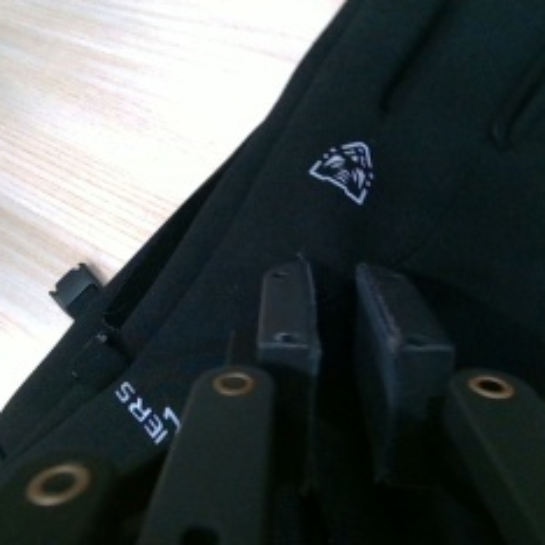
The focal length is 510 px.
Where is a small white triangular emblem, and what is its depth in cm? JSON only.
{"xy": [343, 171], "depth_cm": 10.9}
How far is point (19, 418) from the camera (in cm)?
11.4
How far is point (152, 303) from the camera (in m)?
0.12
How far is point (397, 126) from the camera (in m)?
0.11
